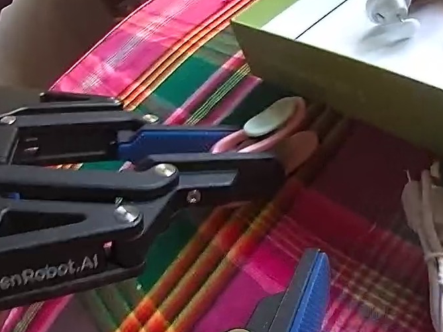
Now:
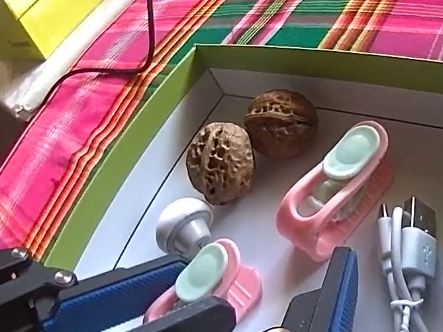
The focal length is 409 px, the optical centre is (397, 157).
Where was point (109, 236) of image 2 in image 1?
[309, 11]
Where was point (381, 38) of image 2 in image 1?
out of view
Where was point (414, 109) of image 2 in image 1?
out of view
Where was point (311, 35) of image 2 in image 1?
out of view
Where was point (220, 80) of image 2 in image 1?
out of view
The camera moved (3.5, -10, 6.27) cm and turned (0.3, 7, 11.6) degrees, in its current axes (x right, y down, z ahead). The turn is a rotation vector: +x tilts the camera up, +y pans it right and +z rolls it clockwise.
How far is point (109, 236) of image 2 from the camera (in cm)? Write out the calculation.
In image 1: (309, 11)
Lens distortion: too large to triangulate
Depth by eye ≈ 14.2 cm
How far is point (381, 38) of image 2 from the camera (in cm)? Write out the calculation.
In image 1: out of view, so can't triangulate
Depth by eye ≈ 20.6 cm
